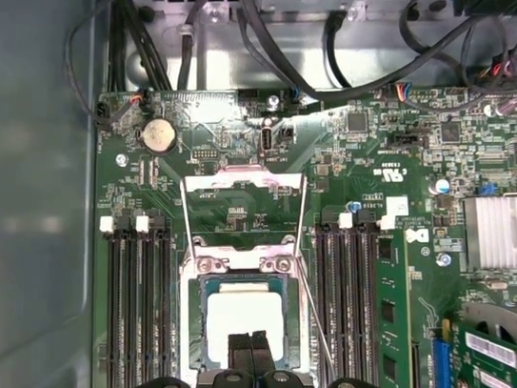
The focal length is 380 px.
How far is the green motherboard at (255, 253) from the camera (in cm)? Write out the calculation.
Real span ≈ 22.7 cm
Opposite edges: (94, 253), (468, 253)
Apparent span = 468 − 94 = 374 px
Distance = focal length × real span / apparent span = 380 × 22.7 / 374 = 23.1 cm
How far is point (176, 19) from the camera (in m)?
0.261
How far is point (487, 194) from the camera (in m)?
0.225
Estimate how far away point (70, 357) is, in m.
0.202
